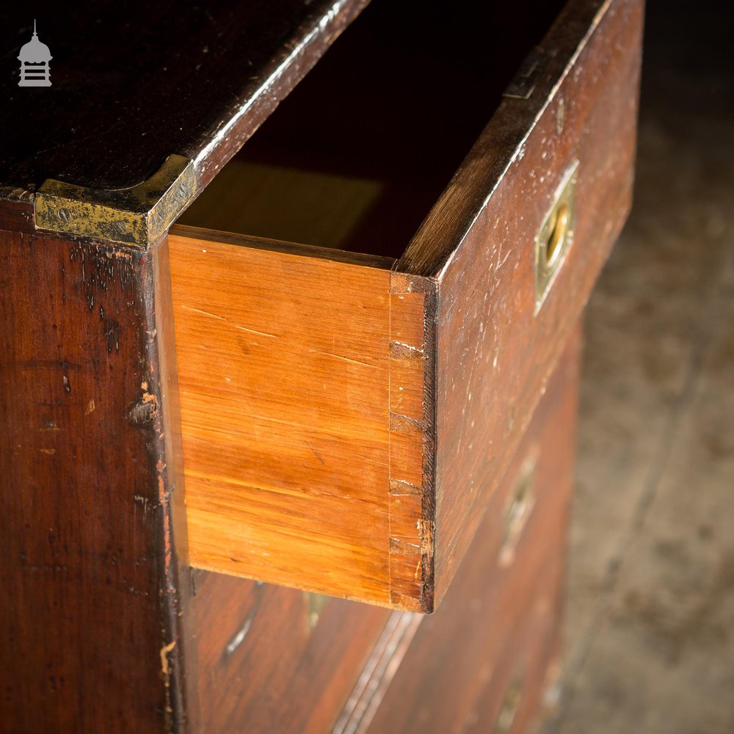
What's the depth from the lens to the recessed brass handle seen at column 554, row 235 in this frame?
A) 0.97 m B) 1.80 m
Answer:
A
